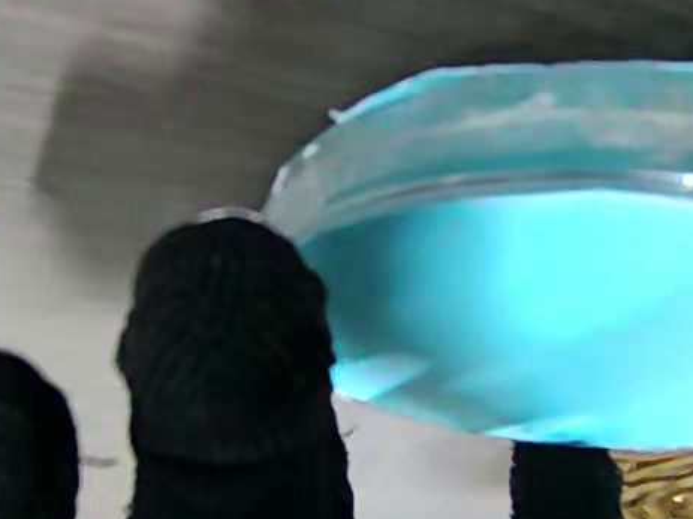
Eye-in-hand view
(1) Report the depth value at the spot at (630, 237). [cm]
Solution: 8.4 cm or so.
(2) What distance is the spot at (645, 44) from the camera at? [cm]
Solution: Somewhere near 9.5 cm.
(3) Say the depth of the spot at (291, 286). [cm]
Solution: It's 7.5 cm away.
